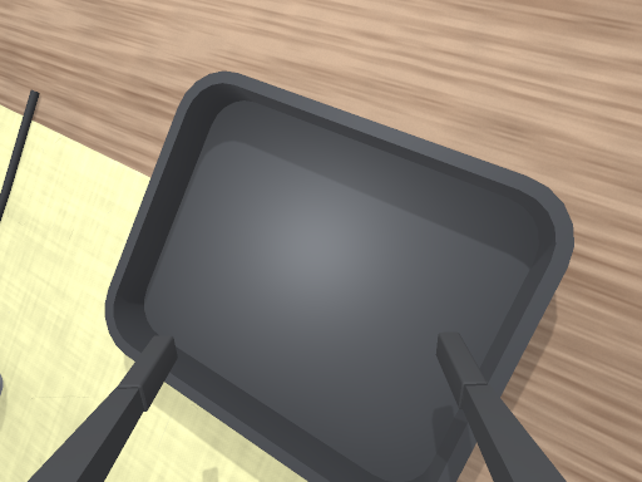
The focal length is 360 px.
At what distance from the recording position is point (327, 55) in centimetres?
20.2

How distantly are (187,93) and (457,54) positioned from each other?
0.142 metres

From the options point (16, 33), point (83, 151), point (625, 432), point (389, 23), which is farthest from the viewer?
point (16, 33)

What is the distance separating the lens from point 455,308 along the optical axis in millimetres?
175

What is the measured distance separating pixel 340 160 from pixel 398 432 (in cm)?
14.2

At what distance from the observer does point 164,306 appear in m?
0.224

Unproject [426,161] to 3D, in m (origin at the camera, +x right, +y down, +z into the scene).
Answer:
(0.049, -0.037, 0.168)

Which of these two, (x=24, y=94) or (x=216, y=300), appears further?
(x=24, y=94)

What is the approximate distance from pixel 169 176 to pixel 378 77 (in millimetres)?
127

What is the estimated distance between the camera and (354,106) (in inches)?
7.74

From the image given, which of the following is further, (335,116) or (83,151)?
(83,151)

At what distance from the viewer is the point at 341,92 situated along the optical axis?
199mm

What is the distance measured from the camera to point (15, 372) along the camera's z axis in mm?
264

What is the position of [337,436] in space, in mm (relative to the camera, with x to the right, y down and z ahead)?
(9, 103, 191)

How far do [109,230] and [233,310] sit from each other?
10.7cm

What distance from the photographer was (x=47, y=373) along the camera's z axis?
10.05 inches

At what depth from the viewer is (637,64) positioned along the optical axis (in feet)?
0.524

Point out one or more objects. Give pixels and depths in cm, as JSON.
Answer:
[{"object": "tray", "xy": [332, 279], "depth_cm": 19.3}]
